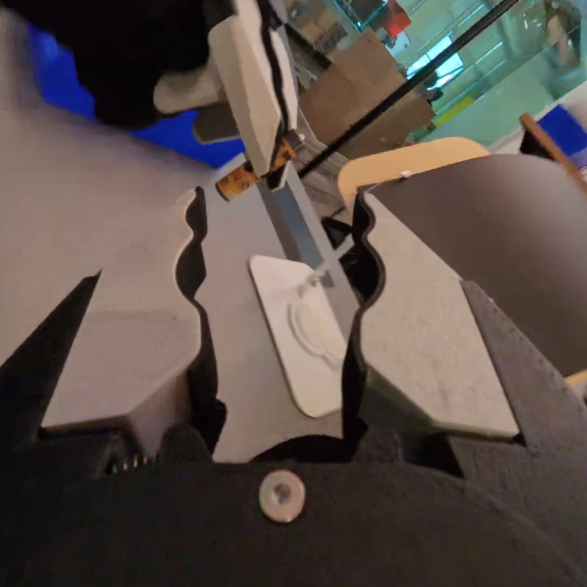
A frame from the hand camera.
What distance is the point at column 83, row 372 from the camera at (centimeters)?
Roughly 7.1 cm.

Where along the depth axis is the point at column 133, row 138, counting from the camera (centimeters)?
Roughly 47.0 cm.

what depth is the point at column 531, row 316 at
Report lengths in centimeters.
Roughly 44.9 cm.

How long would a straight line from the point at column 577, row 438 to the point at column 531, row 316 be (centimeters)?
Roughly 44.2 cm.

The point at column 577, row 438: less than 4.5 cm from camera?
No.

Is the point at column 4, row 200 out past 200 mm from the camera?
Yes.

